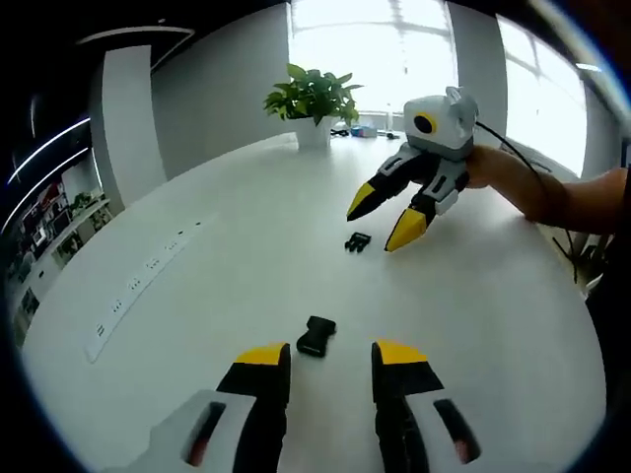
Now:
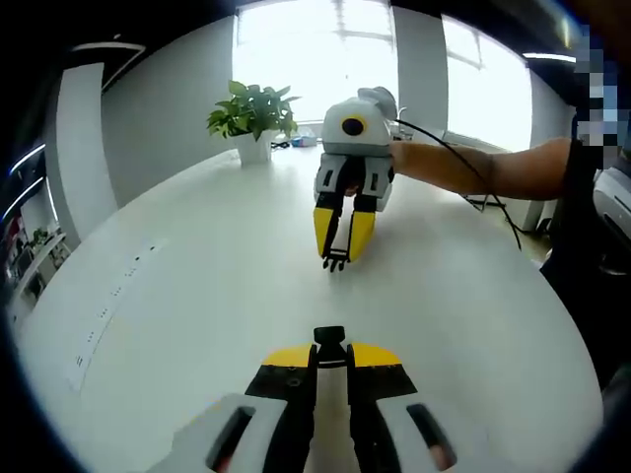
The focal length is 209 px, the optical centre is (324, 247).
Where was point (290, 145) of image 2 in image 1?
[349, 134]
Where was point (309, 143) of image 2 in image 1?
[369, 134]
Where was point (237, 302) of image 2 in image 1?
[281, 295]
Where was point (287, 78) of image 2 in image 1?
[346, 67]
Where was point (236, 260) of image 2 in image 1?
[285, 248]
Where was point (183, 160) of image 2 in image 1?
[238, 139]
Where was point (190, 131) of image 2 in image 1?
[246, 112]
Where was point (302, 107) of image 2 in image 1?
[364, 97]
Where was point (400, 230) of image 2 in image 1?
[462, 239]
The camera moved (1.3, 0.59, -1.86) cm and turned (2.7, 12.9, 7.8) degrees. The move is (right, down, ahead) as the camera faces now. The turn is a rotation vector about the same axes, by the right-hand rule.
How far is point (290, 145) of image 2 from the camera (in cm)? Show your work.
Match in image 1: (349, 134)
Lens distortion: too large to triangulate
Depth ≈ 113.8 cm
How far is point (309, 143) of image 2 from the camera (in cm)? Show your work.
Match in image 1: (369, 134)
Lens distortion: too large to triangulate
Depth ≈ 106.0 cm
